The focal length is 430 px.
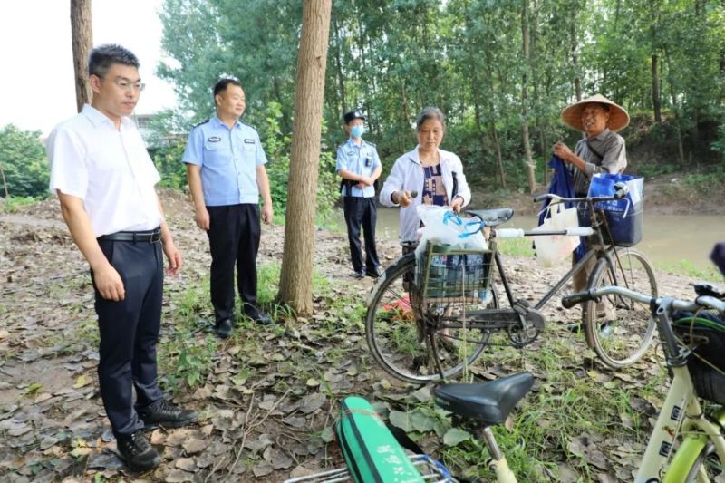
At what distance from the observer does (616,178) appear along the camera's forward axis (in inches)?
119

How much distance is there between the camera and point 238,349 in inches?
129

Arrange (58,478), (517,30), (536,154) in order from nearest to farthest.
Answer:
1. (58,478)
2. (517,30)
3. (536,154)

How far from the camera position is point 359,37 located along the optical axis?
2217 cm

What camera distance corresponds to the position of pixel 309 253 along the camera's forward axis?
363 centimetres

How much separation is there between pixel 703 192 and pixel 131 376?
1765cm

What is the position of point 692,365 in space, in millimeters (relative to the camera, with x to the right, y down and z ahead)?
(1083, 407, 1419)

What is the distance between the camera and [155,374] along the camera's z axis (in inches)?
99.2

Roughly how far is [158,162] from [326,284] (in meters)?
15.2

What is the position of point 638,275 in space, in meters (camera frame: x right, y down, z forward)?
(2.19, 0.27, 3.43)

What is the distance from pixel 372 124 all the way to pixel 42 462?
72.7ft

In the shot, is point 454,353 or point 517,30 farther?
point 517,30

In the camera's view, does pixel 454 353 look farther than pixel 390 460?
Yes

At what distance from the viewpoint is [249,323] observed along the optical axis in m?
3.57

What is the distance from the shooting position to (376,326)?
3.62m

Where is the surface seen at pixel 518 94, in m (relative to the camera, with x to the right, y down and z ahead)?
(6.32, -5.93, 17.50)

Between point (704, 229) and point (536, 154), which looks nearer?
point (704, 229)

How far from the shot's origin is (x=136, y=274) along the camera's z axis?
2145 millimetres

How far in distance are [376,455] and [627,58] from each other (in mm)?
20942

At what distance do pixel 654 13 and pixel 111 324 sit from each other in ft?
65.7

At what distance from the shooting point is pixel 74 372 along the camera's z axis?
3.19m

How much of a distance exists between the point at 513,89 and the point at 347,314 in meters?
16.4

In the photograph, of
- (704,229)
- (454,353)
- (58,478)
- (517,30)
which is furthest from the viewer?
(517,30)
